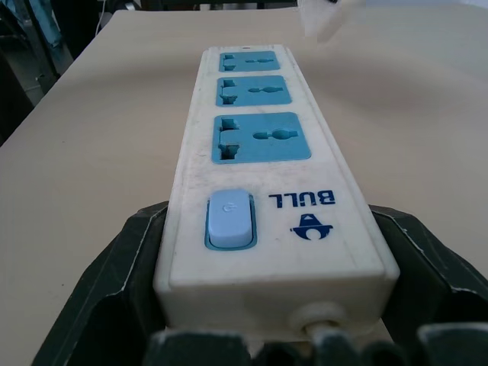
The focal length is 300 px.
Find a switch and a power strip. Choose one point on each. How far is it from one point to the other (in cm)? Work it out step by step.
Switch: pixel (229, 228), depth ≈ 7.0 cm
Power strip: pixel (275, 251), depth ≈ 6.9 cm
Offset in the image plane ≈ 1.2 cm
Depth offset = 7.0 - 6.9 = 0.1 cm
Distance = √(offset in the image plane² + depth offset²) = √(1.2² + 0.1²) = 1.2 cm
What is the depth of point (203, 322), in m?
0.07
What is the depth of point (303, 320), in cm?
6.9
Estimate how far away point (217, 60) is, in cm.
17.1
